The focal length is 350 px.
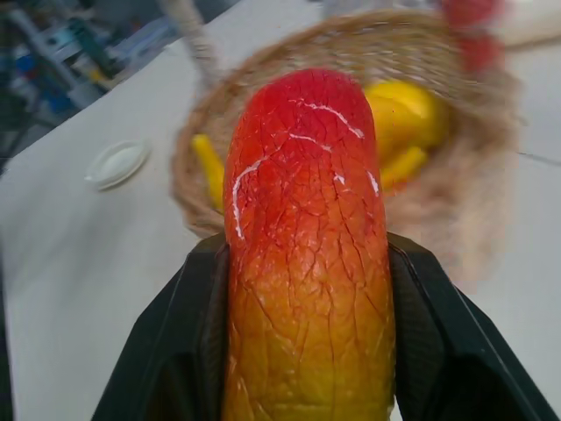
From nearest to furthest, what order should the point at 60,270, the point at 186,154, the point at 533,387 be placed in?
the point at 533,387, the point at 186,154, the point at 60,270

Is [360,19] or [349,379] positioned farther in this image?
[360,19]

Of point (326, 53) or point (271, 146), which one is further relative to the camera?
point (326, 53)

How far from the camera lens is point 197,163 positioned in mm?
226

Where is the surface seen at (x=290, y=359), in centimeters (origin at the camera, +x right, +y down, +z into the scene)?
(0.3, 2.7, 6.2)

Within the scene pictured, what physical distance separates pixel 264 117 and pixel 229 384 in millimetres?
63

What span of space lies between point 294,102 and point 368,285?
50 mm

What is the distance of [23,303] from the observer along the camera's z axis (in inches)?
14.41

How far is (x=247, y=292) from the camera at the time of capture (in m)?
0.069

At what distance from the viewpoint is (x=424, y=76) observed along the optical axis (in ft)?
0.869

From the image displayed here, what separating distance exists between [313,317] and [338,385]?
13 mm

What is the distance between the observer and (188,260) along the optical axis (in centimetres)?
7.2

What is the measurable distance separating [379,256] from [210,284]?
35mm

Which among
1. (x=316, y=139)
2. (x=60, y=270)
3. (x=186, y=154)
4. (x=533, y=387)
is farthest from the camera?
(x=60, y=270)

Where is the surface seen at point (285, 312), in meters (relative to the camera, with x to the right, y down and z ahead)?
(0.002, 0.019, 0.065)

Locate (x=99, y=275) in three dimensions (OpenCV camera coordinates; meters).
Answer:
(-0.180, 0.068, 0.353)

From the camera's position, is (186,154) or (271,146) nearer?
(271,146)

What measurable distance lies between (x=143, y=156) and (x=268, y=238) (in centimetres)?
45.1

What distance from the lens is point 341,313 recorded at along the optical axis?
0.064m

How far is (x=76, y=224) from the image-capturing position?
43.6 cm

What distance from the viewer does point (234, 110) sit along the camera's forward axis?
276 millimetres

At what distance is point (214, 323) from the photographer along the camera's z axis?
2.42 inches

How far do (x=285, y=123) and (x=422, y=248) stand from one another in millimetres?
44
